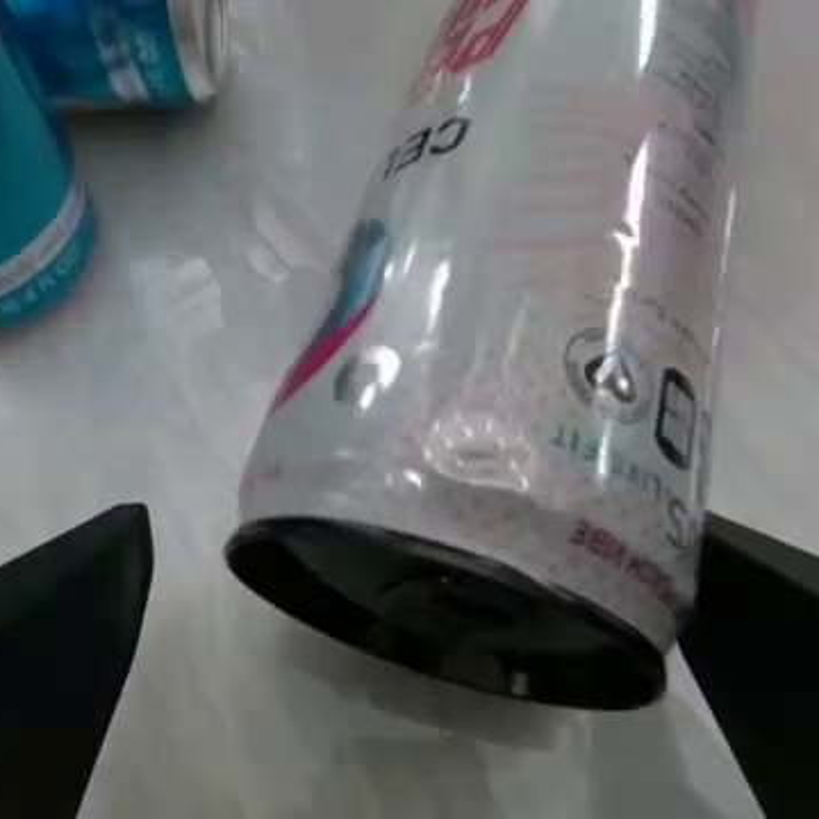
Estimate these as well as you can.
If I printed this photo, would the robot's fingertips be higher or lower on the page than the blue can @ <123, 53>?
lower
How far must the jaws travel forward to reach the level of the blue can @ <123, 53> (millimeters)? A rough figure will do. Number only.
74
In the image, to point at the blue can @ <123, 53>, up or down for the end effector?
up
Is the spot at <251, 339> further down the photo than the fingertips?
no
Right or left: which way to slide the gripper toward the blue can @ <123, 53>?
left
